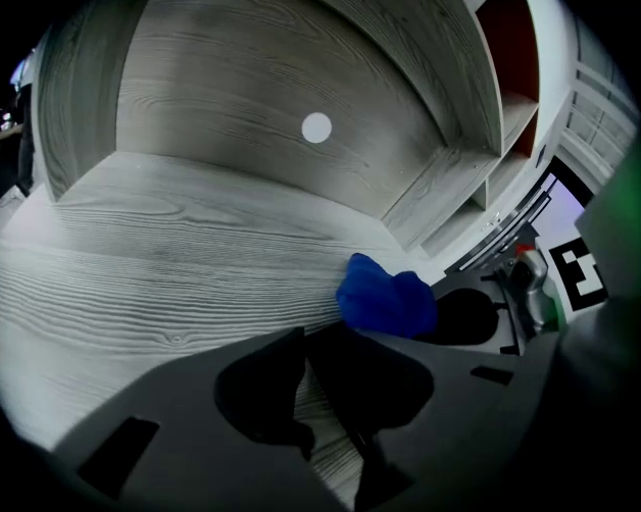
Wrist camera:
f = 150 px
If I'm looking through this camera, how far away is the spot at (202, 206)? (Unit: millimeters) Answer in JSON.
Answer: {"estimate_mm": 133}
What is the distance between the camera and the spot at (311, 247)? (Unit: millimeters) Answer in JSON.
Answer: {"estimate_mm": 180}
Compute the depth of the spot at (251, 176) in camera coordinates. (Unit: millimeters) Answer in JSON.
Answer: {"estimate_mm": 224}
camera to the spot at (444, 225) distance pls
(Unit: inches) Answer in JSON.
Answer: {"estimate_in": 19.2}
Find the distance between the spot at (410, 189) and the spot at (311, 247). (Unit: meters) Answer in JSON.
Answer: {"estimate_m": 0.360}
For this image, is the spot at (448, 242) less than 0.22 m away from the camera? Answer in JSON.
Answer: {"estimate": false}
